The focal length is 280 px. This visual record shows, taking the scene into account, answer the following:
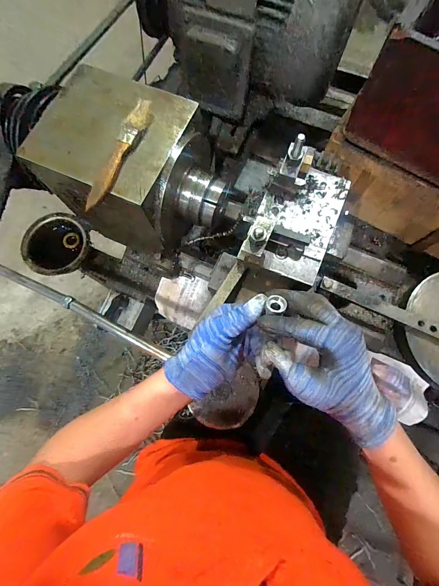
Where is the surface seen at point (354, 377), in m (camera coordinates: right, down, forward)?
(0.112, 0.070, 0.235)

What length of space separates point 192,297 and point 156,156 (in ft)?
0.981

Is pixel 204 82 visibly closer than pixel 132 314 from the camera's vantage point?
Yes

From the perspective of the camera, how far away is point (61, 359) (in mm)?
1277

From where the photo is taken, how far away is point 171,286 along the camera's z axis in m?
0.584

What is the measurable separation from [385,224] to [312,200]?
25.7 centimetres

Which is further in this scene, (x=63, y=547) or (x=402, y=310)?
(x=402, y=310)

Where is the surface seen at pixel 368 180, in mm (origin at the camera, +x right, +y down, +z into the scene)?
(267, -202, 510)

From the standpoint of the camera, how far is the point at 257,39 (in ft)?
1.520

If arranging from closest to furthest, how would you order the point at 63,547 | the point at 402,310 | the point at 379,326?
the point at 63,547 < the point at 402,310 < the point at 379,326

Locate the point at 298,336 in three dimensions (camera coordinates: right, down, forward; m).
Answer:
(0.072, 0.039, 0.256)

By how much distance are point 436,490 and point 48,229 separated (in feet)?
2.403

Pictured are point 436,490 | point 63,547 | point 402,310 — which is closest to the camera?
point 63,547

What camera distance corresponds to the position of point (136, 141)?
1.087 ft

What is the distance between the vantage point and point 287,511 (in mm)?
296

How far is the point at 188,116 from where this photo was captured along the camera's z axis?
0.344m

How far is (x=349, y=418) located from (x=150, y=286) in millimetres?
476

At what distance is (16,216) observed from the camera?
1.101m

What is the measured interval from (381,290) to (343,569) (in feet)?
1.229

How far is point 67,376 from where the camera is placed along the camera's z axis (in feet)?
4.292

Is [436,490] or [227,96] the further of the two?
[227,96]

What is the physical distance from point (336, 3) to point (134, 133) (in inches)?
14.50

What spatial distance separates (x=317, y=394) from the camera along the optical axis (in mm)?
235
